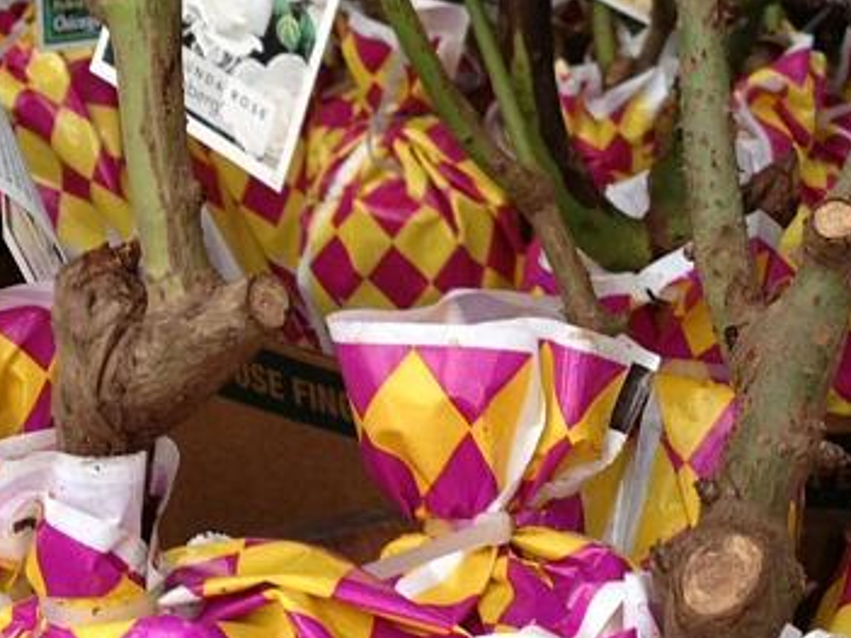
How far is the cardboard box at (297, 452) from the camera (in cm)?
100.5
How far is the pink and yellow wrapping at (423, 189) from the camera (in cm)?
109.3
